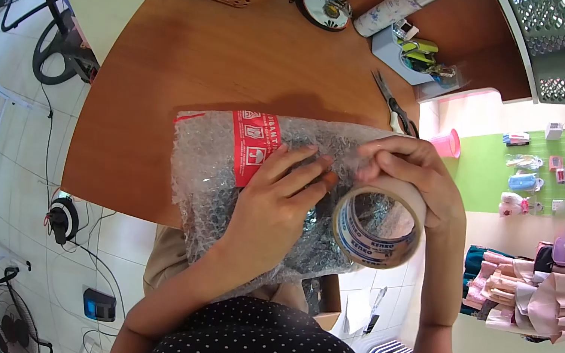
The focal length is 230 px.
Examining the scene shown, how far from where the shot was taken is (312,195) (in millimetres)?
191

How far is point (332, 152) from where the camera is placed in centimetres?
24.0

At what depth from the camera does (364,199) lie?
0.249 meters

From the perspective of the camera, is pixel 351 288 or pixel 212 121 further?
pixel 351 288

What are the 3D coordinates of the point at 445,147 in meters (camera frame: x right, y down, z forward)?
(1.285, -0.232, 1.485)

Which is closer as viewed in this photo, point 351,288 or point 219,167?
point 219,167

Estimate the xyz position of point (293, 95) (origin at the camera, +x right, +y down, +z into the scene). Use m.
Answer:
(0.016, -0.119, 0.325)

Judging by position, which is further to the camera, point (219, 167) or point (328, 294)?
point (328, 294)

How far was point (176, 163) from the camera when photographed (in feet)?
0.607

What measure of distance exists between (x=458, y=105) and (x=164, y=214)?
223.8 centimetres

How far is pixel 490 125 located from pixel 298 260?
1.957 metres

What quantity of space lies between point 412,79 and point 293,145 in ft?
1.308

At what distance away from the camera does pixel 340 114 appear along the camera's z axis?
1.186ft

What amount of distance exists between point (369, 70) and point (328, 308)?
81.8 centimetres

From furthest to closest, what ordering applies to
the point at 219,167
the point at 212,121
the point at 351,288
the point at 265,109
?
the point at 351,288 → the point at 265,109 → the point at 212,121 → the point at 219,167

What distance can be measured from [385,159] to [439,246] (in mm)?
122

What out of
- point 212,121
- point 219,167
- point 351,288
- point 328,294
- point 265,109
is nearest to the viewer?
point 219,167

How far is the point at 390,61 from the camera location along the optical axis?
1.329 feet

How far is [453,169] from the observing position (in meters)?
1.533

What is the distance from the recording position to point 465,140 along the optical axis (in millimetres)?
1546

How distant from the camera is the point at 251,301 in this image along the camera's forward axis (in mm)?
276

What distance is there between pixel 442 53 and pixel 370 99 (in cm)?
23.4

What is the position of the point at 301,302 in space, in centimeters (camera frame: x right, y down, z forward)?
(3.2, 23.1, 37.7)
